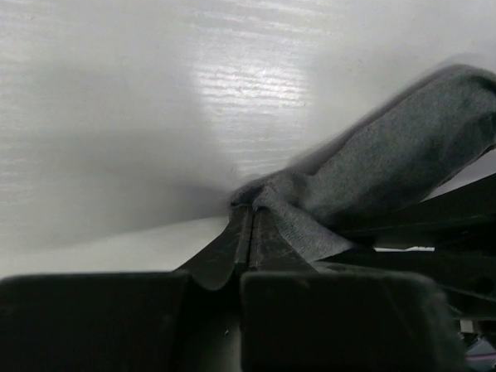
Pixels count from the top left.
- What advance is still needed to bring the fingertips level with the grey sock, in millimeters?
= 46
- Tell me whether the grey sock sits left of the fingers.
= No
